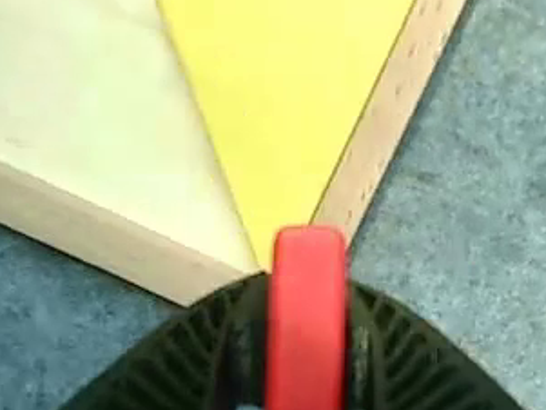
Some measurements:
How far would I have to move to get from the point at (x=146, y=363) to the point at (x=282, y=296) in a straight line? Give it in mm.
22mm
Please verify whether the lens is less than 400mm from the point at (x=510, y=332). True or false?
true
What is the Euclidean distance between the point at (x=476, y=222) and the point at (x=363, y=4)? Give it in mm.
54mm
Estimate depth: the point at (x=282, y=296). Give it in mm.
118mm
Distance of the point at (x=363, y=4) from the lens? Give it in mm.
160mm
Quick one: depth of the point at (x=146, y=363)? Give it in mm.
105mm
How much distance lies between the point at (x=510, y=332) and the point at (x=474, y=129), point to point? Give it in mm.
47mm
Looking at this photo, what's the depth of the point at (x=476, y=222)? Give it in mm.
178mm
